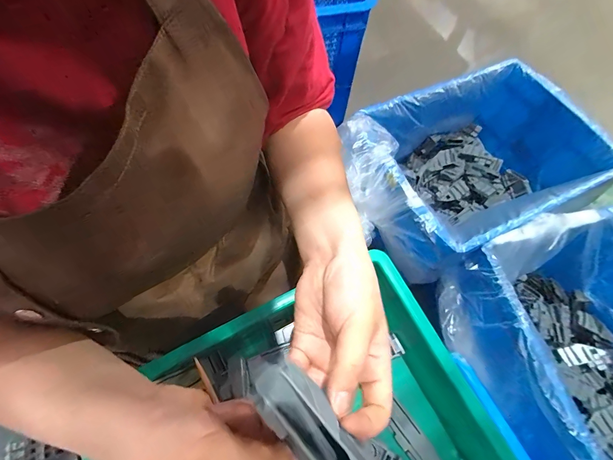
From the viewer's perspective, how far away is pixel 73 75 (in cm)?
16.2

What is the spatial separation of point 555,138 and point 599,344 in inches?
20.95

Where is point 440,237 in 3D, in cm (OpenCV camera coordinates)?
(27.1, 1.8, 61.4)

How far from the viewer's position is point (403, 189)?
2.155 feet

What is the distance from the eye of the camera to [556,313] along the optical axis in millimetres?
809

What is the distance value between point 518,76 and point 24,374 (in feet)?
3.850

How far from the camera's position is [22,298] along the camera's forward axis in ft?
0.602

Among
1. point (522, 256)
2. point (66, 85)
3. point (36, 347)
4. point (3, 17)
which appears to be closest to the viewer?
point (3, 17)

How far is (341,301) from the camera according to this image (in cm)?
20.8

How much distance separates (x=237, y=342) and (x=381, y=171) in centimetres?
50.1

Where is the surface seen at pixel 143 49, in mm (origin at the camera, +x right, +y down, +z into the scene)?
(-89, -98, 169)

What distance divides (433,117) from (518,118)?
0.974 feet

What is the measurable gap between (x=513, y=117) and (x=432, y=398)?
0.905 meters

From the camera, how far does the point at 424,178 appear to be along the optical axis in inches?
39.49

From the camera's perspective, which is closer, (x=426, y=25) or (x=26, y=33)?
(x=26, y=33)

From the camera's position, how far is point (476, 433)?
0.293 m

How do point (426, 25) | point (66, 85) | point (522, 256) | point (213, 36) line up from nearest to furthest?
point (66, 85) < point (213, 36) < point (522, 256) < point (426, 25)

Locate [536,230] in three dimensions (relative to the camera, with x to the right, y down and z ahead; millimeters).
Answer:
(465, 3, 616)

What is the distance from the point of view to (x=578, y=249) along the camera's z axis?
71.8 centimetres

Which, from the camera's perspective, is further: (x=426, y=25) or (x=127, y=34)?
(x=426, y=25)

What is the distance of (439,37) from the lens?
147.4 centimetres

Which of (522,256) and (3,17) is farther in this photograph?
(522,256)

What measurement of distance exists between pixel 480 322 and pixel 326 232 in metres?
0.515
